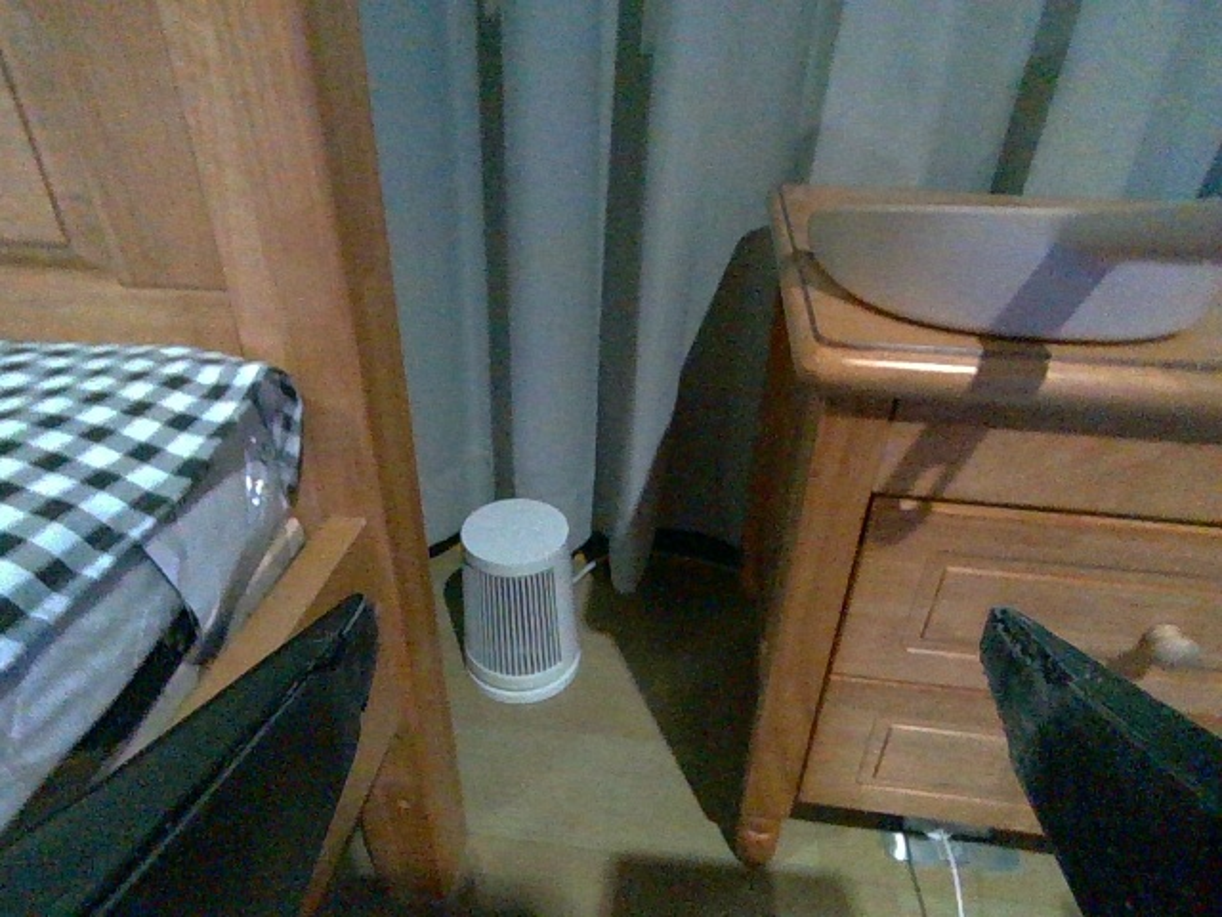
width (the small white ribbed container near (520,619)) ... 11.1 centimeters
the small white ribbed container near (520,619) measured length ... 21.9 centimeters
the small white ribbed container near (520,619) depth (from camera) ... 77.5 centimeters
